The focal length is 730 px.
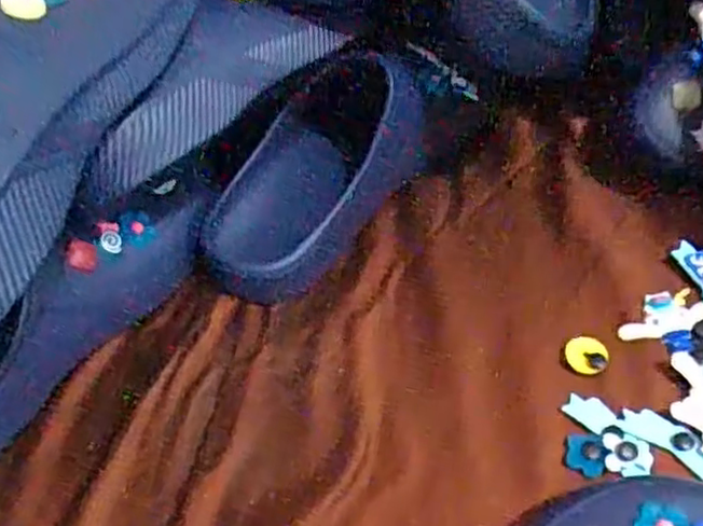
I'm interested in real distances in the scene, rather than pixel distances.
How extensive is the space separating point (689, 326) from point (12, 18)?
41.9 centimetres

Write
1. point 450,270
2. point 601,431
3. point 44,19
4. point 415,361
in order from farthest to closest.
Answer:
point 450,270
point 415,361
point 601,431
point 44,19

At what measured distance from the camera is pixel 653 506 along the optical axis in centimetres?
34.3

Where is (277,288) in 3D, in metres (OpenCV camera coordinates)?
(-0.050, 0.017, 0.491)

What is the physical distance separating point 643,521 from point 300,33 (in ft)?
1.17

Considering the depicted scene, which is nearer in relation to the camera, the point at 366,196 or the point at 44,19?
the point at 44,19

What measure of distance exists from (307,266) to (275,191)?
0.211ft

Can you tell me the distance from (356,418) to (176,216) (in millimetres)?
181

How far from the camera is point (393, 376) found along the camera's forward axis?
1.483 feet

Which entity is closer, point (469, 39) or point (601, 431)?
point (601, 431)

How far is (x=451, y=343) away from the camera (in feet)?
1.53

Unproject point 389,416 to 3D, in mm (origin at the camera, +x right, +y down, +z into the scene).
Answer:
(23, 92, 436)

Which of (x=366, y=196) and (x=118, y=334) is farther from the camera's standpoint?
(x=366, y=196)

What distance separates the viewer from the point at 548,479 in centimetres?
40.6

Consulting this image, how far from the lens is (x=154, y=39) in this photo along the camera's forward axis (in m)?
0.41

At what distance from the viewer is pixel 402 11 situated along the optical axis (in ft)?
1.69

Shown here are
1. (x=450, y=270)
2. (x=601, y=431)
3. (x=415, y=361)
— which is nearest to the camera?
(x=601, y=431)

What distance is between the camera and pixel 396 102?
52.9 centimetres

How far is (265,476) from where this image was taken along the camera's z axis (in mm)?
420

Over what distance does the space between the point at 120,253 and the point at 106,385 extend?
0.08 meters

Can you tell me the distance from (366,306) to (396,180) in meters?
0.11

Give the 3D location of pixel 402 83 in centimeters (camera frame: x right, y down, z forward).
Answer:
(3.7, -13.0, 52.6)

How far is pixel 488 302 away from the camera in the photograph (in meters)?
0.49
